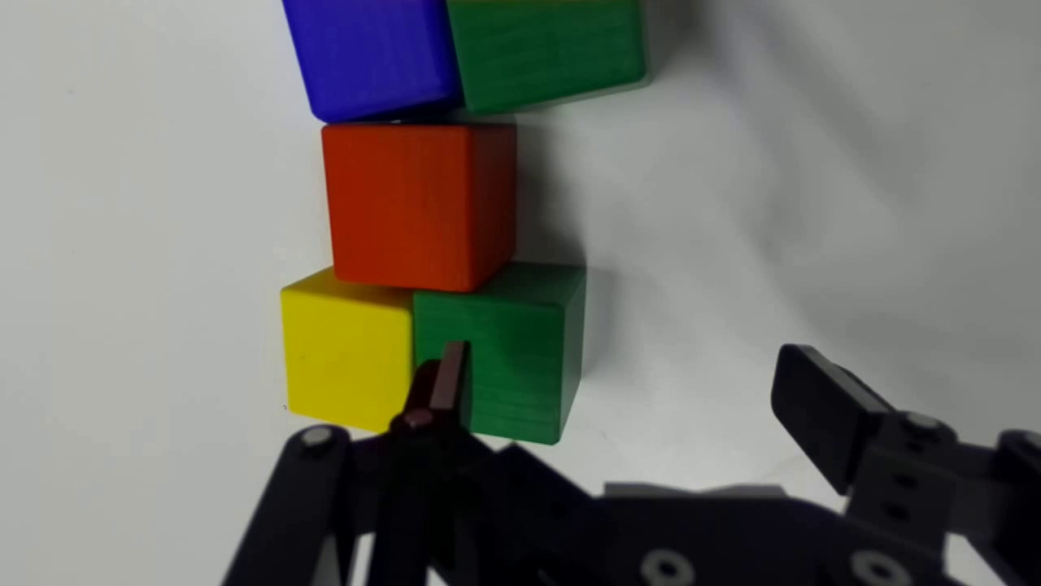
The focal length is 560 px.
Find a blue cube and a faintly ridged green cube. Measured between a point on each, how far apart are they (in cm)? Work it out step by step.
Blue cube: at (374, 43), depth: about 15.9 cm
Faintly ridged green cube: at (518, 320), depth: about 17.3 cm
Offset across the image: about 9.0 cm
Depth offset = 17.3 - 15.9 = 1.4 cm
Distance = sqrt(offset across the image^2 + depth offset^2) = sqrt(9.0^2 + 1.4^2) = 9.1 cm
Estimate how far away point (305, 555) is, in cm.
7.8
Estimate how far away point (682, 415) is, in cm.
22.3
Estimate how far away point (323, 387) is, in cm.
20.2
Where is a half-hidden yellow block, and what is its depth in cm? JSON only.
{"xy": [345, 318], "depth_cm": 19.0}
